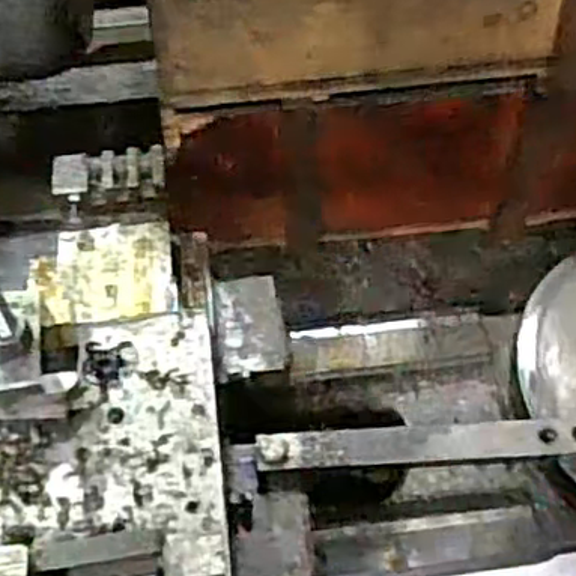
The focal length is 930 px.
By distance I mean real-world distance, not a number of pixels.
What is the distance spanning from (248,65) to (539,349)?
24.6cm

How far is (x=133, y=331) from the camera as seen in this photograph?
0.483 meters

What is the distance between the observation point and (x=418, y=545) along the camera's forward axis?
494 mm

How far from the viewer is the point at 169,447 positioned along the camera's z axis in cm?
44.6

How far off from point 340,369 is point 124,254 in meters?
0.148

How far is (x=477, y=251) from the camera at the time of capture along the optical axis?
734 mm

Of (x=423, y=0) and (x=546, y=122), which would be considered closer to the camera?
(x=423, y=0)

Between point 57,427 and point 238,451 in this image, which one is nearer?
point 57,427

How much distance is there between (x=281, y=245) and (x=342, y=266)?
52mm

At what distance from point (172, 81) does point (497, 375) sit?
27.2 cm

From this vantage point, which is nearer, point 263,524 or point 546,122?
point 263,524

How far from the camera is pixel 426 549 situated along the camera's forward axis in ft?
1.622

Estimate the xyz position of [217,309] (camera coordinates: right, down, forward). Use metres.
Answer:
(-0.042, 0.012, 0.554)

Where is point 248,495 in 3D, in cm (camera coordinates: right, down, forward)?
(-2.0, 10.7, 48.8)

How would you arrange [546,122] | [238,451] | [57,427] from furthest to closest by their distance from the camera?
[546,122]
[238,451]
[57,427]

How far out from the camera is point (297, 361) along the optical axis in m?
0.565

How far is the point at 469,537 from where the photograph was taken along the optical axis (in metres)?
0.494

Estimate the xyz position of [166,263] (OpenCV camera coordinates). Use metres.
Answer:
(-0.072, -0.015, 0.550)

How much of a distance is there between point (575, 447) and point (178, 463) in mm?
205

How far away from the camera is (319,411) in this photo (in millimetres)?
566

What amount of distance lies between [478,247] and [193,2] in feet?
1.052

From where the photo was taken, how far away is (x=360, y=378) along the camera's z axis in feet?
1.863

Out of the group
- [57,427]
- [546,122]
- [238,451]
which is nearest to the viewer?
[57,427]
